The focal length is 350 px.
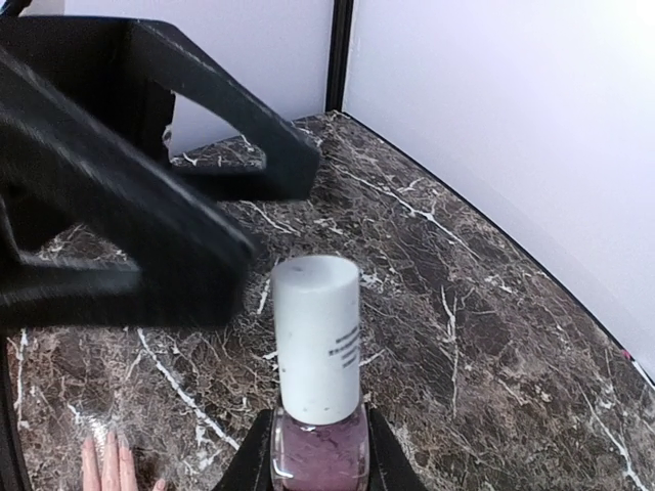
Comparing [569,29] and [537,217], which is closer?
[569,29]

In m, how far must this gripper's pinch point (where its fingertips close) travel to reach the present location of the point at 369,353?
0.281

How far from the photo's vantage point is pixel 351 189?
549mm

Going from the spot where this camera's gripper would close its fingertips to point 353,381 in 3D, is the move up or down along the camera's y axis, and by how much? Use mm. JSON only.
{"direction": "up", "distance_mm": 26}

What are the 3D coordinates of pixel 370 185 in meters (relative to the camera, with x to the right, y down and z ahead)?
(0.086, -0.099, 0.560)

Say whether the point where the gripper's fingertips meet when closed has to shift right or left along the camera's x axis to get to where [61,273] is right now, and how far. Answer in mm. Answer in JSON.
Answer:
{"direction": "left", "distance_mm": 50}

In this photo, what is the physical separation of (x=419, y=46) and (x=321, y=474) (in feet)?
2.123

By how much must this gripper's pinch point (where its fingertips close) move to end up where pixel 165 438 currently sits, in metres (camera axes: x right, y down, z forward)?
(-0.146, 0.132, 0.187)

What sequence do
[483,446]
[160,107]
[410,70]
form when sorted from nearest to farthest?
[160,107], [483,446], [410,70]

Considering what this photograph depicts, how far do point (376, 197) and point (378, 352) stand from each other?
26.1cm

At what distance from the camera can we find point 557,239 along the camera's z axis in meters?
0.457

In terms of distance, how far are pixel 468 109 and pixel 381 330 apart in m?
0.388

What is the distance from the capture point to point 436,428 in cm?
30.7

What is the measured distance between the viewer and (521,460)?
10.89 inches

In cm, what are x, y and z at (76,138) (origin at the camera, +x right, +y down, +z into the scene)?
(-3.5, -1.6, 4.1)

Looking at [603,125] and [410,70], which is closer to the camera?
[603,125]

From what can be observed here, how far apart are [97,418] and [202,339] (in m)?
0.147

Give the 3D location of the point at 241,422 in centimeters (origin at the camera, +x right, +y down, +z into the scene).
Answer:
(-7.3, 16.8, 30.1)

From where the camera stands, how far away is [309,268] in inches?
2.40

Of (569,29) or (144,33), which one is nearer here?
(144,33)

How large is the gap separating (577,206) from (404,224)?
0.875 ft

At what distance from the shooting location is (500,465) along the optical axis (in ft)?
0.903

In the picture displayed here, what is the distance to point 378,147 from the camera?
644 mm

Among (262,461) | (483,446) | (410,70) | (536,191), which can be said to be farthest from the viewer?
(410,70)

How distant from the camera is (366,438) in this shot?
6.7 centimetres

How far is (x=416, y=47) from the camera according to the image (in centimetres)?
54.1

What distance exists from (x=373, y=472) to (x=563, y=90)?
1.677 ft
